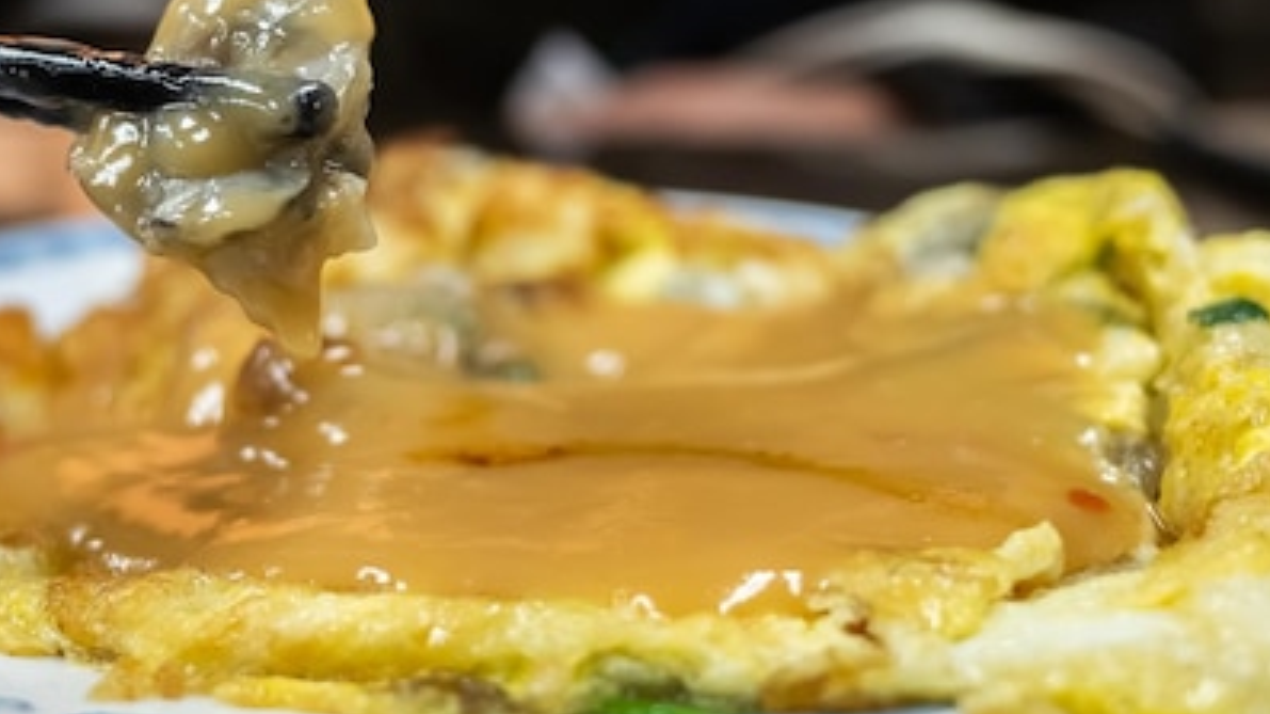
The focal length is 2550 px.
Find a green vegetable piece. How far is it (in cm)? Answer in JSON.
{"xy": [660, 712], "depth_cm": 30.1}
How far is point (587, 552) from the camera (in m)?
0.328
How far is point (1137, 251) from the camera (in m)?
0.409
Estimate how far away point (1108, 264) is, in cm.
41.9
